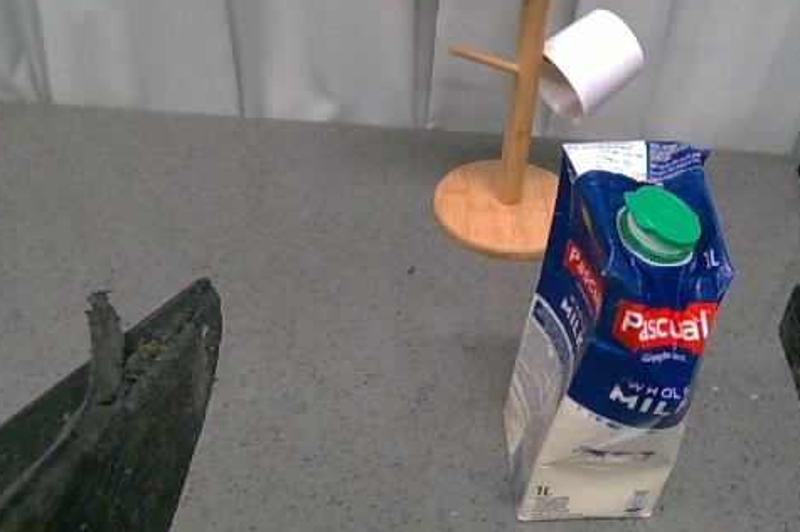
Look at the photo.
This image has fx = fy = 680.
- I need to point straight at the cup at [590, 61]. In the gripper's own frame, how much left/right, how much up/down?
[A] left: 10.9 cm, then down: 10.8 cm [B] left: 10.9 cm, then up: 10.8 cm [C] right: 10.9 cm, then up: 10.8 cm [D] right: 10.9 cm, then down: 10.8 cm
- D
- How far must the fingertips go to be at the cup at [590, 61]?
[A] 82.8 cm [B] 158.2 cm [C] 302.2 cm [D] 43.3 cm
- D
